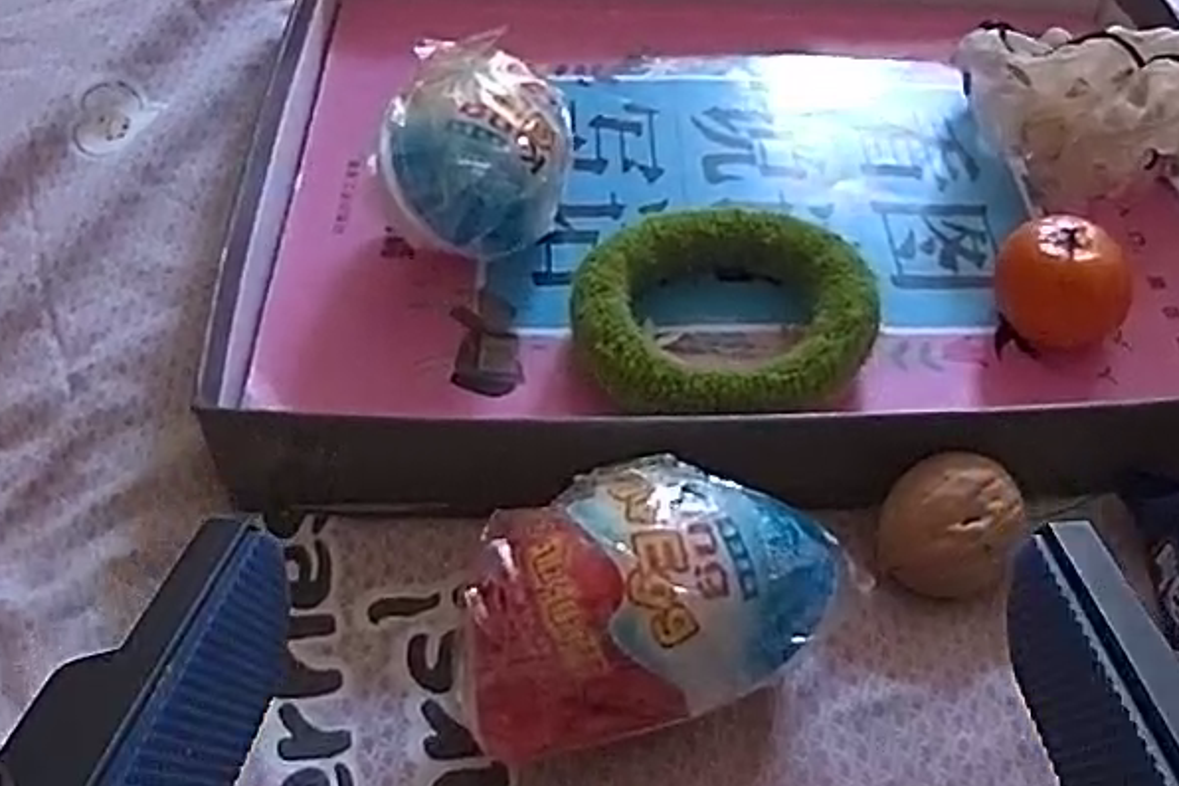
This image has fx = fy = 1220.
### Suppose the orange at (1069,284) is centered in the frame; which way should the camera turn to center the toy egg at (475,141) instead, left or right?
left

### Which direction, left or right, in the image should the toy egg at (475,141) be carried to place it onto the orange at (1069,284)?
right

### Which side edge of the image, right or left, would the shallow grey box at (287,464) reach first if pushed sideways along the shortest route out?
left

